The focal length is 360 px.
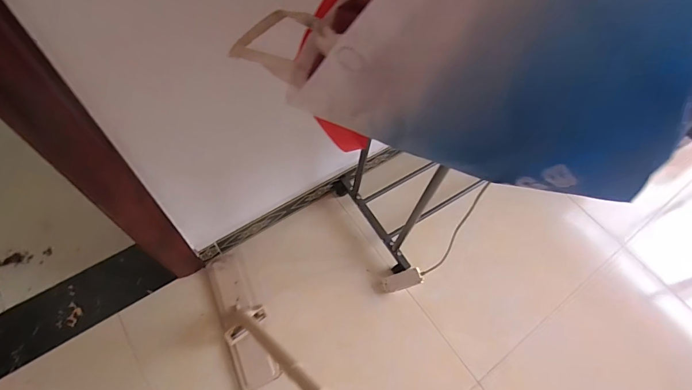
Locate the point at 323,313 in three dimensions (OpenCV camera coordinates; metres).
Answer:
(-0.074, 0.384, 1.184)

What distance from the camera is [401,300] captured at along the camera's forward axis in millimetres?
1212

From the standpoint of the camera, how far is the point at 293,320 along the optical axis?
114.8 cm

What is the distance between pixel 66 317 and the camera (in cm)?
113.6

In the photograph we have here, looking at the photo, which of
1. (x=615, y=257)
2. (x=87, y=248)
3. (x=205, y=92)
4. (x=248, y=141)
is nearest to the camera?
(x=205, y=92)

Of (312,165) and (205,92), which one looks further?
(312,165)

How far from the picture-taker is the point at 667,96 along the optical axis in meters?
0.246

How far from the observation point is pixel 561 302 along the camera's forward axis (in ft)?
4.234

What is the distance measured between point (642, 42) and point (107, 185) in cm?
84.9

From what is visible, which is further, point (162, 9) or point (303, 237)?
point (303, 237)

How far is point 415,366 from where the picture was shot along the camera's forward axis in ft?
3.702

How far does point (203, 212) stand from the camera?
3.522 feet

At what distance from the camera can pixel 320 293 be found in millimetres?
1201

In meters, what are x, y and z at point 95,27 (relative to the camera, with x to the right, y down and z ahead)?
(-0.413, -0.275, 0.601)

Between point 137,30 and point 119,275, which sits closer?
point 137,30

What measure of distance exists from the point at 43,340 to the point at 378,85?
4.423 ft

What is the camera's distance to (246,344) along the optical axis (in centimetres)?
109.5

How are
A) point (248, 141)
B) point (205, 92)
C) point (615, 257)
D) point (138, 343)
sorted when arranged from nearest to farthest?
point (205, 92)
point (248, 141)
point (138, 343)
point (615, 257)

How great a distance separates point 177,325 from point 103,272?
0.343m

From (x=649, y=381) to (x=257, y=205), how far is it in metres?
1.377

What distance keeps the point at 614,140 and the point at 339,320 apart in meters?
1.040

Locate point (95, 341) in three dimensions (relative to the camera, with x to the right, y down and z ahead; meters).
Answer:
(-0.768, 0.449, 1.115)

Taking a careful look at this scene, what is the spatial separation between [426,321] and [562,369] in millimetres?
512
